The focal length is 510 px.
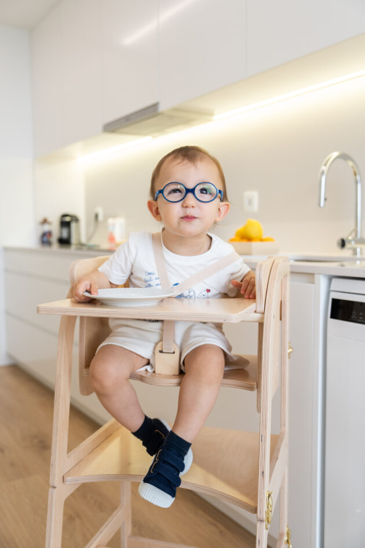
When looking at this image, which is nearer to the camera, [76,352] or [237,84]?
[237,84]

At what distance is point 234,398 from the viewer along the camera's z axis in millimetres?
1544

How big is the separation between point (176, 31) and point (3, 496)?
184 centimetres

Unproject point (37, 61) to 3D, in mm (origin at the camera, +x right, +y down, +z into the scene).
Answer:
(-964, -1418, 3379)

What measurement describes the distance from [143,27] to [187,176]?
1521 mm

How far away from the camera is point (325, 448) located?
4.10 feet

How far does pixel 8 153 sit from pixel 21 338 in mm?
1264

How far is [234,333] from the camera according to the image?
1515mm

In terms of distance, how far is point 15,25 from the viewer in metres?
3.40

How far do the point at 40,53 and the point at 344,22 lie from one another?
2.54 m

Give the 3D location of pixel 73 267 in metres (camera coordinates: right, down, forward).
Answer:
(-0.23, -0.01, 1.09)

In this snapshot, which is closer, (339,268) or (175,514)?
(339,268)

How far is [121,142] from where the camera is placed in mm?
2957

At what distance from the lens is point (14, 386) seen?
3.04m

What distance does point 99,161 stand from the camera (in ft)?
11.2

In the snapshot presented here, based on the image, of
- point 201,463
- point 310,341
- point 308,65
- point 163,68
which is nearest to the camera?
point 201,463

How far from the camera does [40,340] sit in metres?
2.93

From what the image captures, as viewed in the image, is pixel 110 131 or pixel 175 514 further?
pixel 110 131

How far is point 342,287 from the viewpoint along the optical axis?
3.94 ft

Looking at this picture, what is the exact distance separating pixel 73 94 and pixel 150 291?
225 cm

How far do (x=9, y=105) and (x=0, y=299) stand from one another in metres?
1.32

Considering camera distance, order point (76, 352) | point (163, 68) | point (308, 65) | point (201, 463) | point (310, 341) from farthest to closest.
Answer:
point (76, 352) → point (163, 68) → point (308, 65) → point (310, 341) → point (201, 463)

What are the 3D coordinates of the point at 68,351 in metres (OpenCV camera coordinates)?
(-0.23, 0.16, 1.03)
